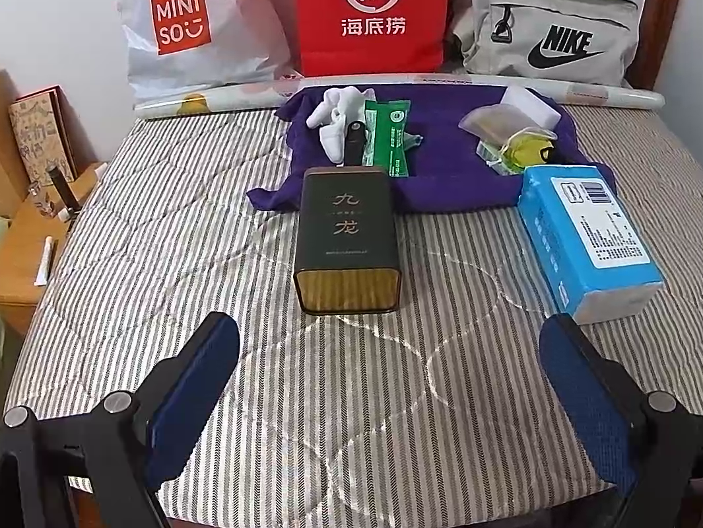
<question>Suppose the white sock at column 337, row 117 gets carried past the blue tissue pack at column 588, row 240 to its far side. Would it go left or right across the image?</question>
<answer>right</answer>
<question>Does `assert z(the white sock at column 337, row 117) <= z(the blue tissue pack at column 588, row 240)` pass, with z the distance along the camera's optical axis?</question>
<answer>no</answer>
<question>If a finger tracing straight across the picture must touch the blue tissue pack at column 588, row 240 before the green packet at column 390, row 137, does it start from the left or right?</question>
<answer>right</answer>
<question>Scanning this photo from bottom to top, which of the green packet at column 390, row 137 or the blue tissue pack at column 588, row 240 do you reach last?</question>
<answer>the green packet</answer>
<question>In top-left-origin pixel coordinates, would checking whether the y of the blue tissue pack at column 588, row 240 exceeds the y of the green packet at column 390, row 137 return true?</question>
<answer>yes</answer>
